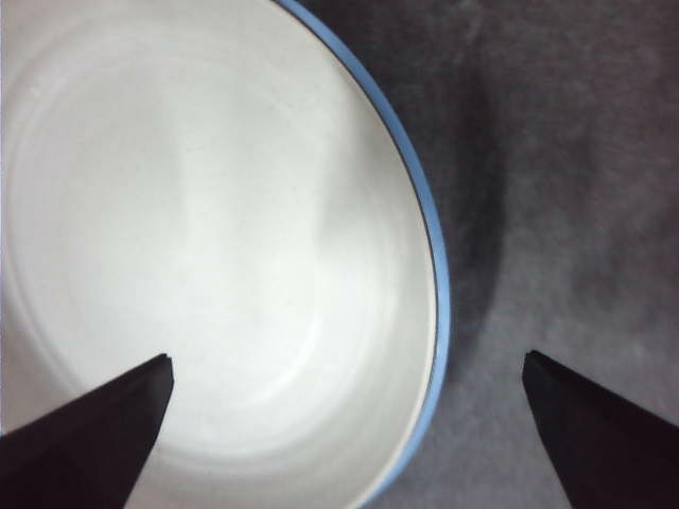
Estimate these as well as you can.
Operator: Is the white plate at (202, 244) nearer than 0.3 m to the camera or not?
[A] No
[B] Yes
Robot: B
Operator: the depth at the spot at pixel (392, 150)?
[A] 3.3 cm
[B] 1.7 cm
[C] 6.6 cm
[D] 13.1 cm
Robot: D
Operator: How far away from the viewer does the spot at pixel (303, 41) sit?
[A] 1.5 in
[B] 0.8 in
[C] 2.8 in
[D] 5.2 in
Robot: D
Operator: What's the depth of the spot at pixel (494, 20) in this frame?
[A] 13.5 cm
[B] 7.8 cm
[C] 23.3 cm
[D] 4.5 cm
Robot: A
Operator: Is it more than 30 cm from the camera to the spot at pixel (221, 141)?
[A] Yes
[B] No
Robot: B
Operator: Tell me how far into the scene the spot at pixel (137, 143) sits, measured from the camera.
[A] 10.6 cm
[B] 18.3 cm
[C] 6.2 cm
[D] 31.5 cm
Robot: B
